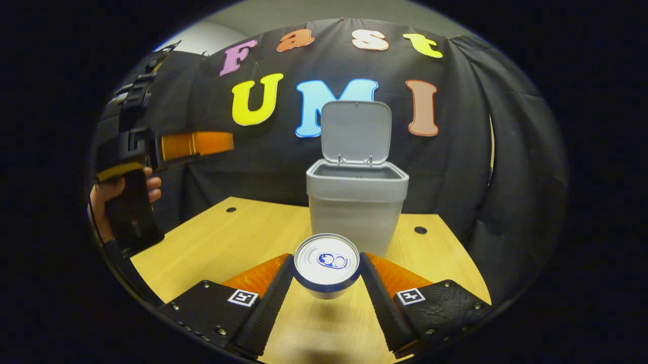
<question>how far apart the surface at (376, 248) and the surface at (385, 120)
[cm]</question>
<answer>As the crow flies, the surface at (376, 248) to the surface at (385, 120) is 36.6 centimetres.</answer>
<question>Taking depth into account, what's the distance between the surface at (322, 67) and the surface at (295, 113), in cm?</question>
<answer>Measured in 3D, the distance from the surface at (322, 67) to the surface at (295, 113) is 29.4 centimetres.</answer>
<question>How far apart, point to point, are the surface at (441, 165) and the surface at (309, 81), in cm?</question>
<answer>The distance of the surface at (441, 165) from the surface at (309, 81) is about 74.5 centimetres.</answer>
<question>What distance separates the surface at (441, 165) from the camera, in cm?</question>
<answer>In this image, the depth of the surface at (441, 165) is roughly 61.3 centimetres.</answer>
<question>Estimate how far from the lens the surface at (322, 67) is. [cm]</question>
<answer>Along the camera's viewing axis, the surface at (322, 67) is 53.7 centimetres out.</answer>
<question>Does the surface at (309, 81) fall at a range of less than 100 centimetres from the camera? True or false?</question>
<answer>true</answer>
